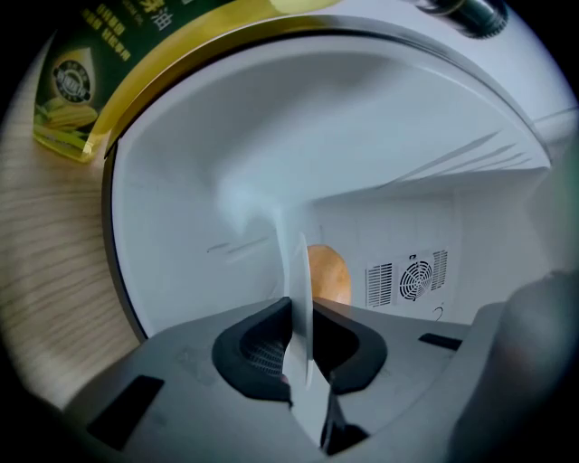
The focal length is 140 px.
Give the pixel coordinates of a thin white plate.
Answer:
[301,289]

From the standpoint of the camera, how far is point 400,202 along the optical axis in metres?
0.20

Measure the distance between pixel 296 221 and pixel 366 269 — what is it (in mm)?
151

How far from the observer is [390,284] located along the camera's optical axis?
0.687 ft

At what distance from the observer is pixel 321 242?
225mm

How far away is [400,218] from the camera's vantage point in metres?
0.20

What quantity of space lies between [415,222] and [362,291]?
158 mm

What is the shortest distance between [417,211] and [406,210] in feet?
0.08

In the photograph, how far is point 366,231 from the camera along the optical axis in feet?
0.69

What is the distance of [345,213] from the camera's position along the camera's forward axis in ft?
0.70

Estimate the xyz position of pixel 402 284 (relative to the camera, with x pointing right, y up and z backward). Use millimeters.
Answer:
(209, -102, -204)

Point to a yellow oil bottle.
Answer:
(109, 64)

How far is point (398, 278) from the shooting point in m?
0.21

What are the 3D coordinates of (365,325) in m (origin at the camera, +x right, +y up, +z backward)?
(0.039, -0.050, -0.058)

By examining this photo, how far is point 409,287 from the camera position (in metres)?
0.20

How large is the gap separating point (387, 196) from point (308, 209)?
0.14 meters
